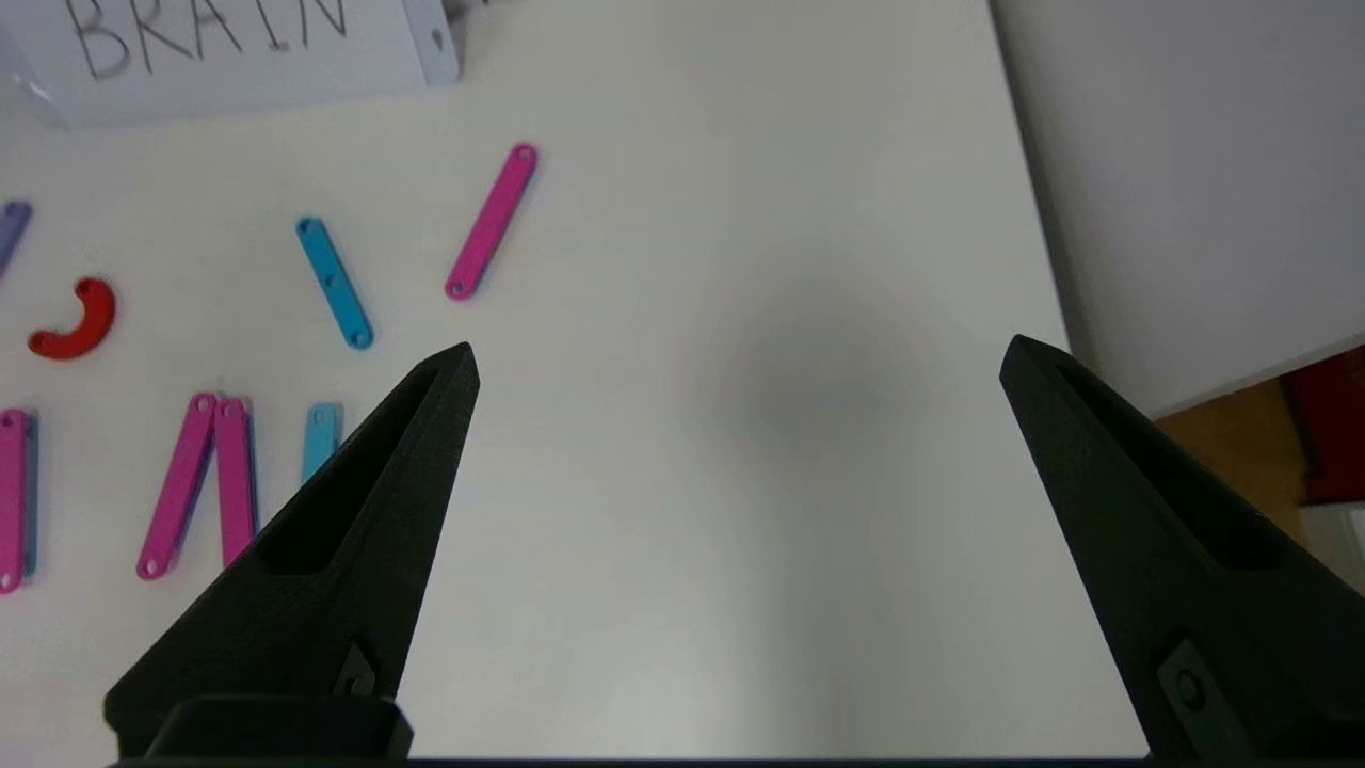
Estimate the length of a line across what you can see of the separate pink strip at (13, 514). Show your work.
Physical span ≈ 12.8 cm
Opposite edges: (13, 410), (13, 590)
Span in the image = 590 - 410 = 180 px
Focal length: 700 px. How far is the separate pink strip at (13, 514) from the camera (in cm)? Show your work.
Distance from the camera = focal length × physical span / span in the image = 700 × 12.8 / 180 = 49.8 cm
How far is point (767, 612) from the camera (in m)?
0.437
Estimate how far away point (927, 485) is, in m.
0.450
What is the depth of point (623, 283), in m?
0.502
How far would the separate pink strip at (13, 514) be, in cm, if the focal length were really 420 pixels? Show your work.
Distance from the camera = focal length × physical span / span in the image = 420 × 12.8 / 180 = 29.9 cm
